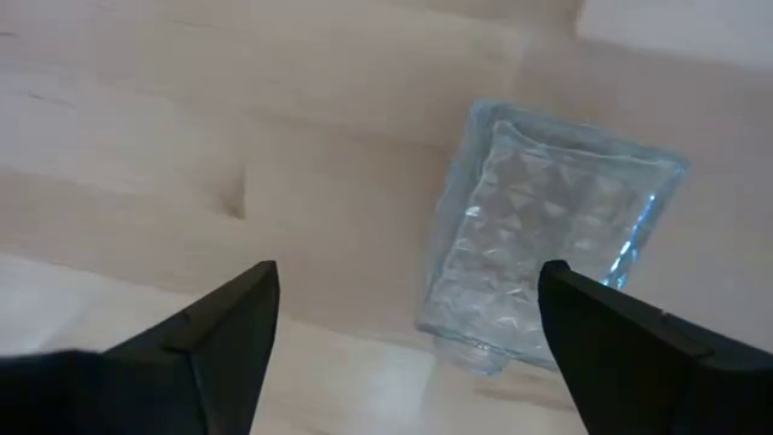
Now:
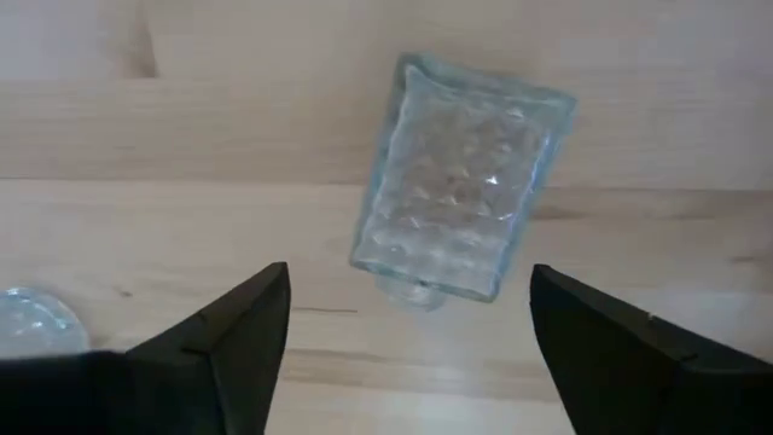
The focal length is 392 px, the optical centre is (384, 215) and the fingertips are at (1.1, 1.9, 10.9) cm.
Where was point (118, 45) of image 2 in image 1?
[213, 184]
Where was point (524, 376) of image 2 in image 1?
out of view
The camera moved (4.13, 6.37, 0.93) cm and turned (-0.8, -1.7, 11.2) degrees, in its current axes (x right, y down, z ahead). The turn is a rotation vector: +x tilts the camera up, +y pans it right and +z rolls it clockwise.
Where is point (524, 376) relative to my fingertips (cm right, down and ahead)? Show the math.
In image 1: out of view, so can't triangulate
Depth by eye ≈ 20.4 cm
Right of the camera ≈ 7.4 cm
Down from the camera ≈ 8.5 cm
From the fingertips = (right, down, depth) - fingertips = (7.4, 8.5, 20.4) - (1.1, 1.9, 10.9) = (6.3, 6.6, 9.5) cm
Between the fingers? no
